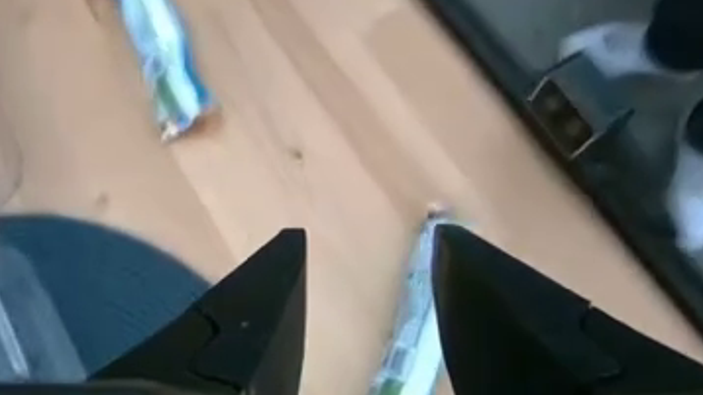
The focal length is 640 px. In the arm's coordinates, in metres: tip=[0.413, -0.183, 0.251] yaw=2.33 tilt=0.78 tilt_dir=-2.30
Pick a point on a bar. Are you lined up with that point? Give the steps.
Bar: at (399, 356)
Spot straight below the gripper: (374, 379)
Error right in the image ≈ 0.013 m
Error up in the image ≈ 0.010 m
Image right, in the arm's axes = (cos(yaw), sin(yaw)) = (cos(2.33), sin(2.33)) = (-0.688, 0.725)
Image up, in the arm's axes = (-sin(yaw), cos(yaw)) = (-0.725, -0.688)
Move = error right × image right + error up × image up = 0.013 × (-0.688, 0.725) + 0.010 × (-0.725, -0.688) = (-0.016, 0.003) m
Goal = tip + move = (0.413, -0.183) + (-0.016, 0.003) = (0.397, -0.180) m
Length of the move = √((-0.016)² + 0.003²) = 0.016 m
Lined up (within 0.02 m)? 0.016 < 0.02, so yes
